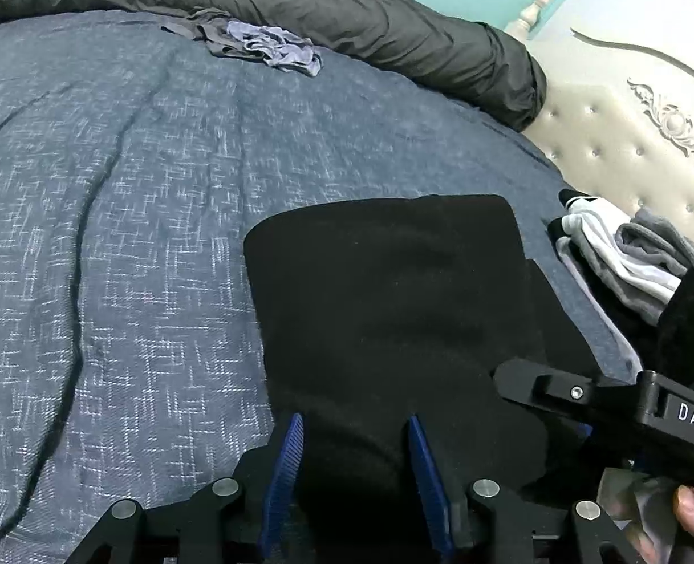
Is it point (161,530) or point (277,122) that's closer to the camera?
a) point (161,530)
b) point (277,122)
a
closer to camera: point (161,252) or point (187,528)?
a) point (187,528)
b) point (161,252)
a
I want to know how far point (97,284) is from the camera.
a) 228 mm
b) 158 mm
b
Tell me how far it is between point (629,367) and point (97,284).
a) 346 mm
b) 582 mm
b
Which is closest to the camera between point (212,180) and point (629,367)?
a) point (212,180)
b) point (629,367)
a
What's the as-the-crow-flies distance from point (187,528) to point (161,530)?
9 mm
